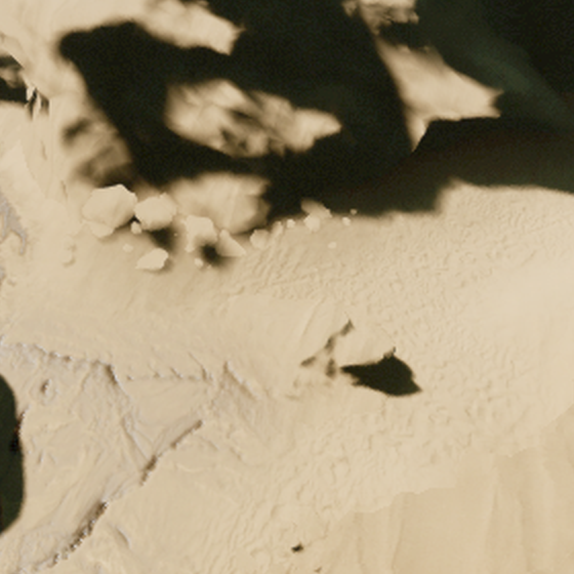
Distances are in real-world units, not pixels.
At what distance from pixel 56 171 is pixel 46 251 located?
8.78 ft

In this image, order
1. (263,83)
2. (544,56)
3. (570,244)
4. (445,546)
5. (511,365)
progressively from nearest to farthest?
(445,546)
(511,365)
(263,83)
(570,244)
(544,56)

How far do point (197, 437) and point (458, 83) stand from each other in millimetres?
17784

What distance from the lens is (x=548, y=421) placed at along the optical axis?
19504 mm

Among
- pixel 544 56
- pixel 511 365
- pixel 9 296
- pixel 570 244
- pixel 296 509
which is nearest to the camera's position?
pixel 296 509

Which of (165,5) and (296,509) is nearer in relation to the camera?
(296,509)

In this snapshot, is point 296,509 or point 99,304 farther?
point 99,304

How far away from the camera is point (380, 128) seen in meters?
25.4

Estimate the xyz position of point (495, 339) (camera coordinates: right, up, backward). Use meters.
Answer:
(6.07, -1.33, -21.60)

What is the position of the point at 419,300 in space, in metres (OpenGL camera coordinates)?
(4.11, -0.22, -22.66)

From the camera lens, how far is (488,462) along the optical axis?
17.6 m

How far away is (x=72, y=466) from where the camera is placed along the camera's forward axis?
16097 millimetres

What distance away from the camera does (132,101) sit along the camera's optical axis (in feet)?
69.4

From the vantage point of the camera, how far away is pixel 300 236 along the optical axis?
23.2m

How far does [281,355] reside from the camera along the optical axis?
62.0 ft

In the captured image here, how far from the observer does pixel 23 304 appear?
19.4 m

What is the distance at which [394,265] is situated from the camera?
2378 cm

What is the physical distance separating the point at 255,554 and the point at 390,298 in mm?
9716

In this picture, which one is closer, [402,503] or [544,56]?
[402,503]

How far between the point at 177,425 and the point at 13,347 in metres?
5.24

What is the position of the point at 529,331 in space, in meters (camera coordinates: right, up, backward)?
(7.10, -1.07, -21.67)

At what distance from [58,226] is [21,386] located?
5839 mm

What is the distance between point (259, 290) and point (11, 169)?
36.7 ft
